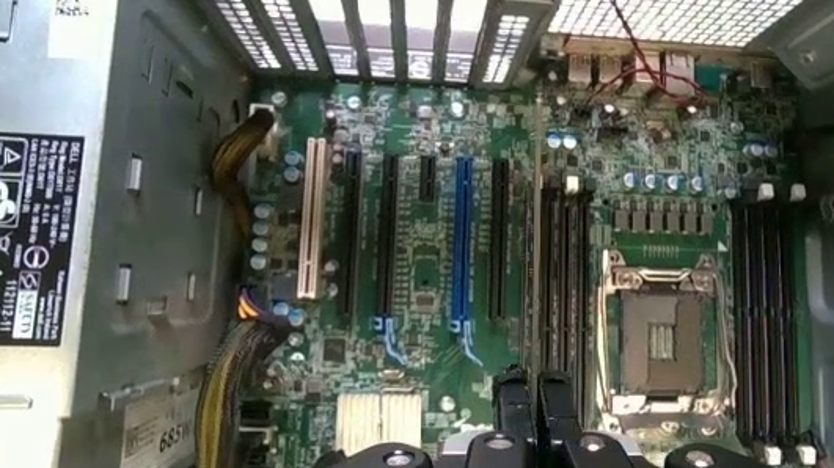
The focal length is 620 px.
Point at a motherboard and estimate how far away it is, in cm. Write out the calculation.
Pixel: (446, 237)
Edge pixels: (247, 290), (733, 250)
Size in the image = √((733 - 247)² + (290 - 250)²) = 488 px
Real size ≈ 27.2 cm
Distance from the camera = focal length × real size / size in the image = 620 × 27.2 / 488 = 34.6 cm
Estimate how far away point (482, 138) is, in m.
0.358
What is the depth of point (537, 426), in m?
0.133
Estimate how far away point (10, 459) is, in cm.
17.7
